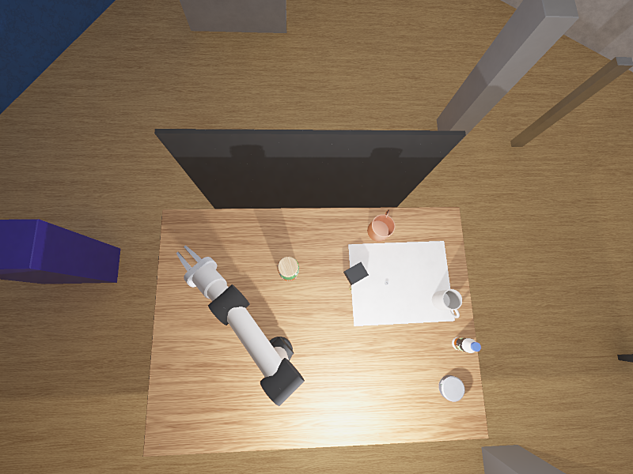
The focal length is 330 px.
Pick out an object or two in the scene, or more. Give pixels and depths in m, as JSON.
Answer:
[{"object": "box", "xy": [355, 273], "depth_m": 1.245}, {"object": "mug", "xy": [381, 227], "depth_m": 1.331}, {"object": "jar", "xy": [288, 268], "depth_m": 1.137}]

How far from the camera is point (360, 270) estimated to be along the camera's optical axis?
1249mm

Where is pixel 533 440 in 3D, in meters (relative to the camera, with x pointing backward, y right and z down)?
(-2.058, 1.354, 1.270)

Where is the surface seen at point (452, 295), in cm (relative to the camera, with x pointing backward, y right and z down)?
(-124.7, 51.6, 22.3)

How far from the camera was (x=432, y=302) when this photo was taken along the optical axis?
1278 mm

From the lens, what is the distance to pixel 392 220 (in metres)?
1.263

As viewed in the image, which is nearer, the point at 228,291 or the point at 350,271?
the point at 228,291

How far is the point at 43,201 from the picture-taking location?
7.256 ft

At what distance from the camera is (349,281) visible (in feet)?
4.156

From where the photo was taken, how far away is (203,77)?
2.490 metres

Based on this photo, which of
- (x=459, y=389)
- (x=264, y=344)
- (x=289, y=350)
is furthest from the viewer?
(x=459, y=389)

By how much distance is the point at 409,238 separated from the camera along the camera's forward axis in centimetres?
133.2

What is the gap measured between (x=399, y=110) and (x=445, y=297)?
68.33 inches

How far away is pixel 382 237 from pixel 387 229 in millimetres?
99

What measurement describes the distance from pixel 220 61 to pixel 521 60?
2.020 metres

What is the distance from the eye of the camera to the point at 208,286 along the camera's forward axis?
919mm

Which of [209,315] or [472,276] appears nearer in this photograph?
[209,315]

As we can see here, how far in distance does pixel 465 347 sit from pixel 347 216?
64.2cm
